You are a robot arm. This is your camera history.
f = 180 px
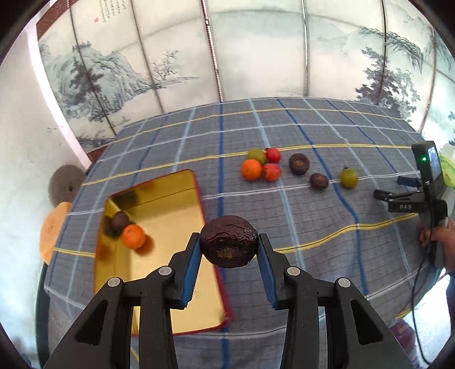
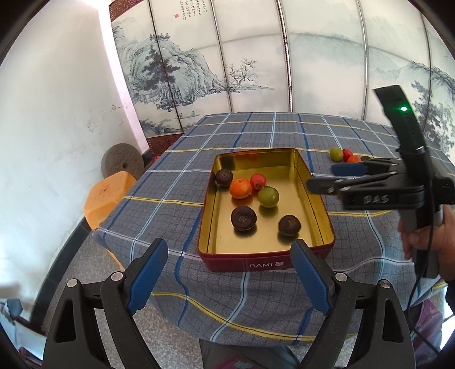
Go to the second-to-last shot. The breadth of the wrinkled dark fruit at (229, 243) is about 3.7 centimeters.
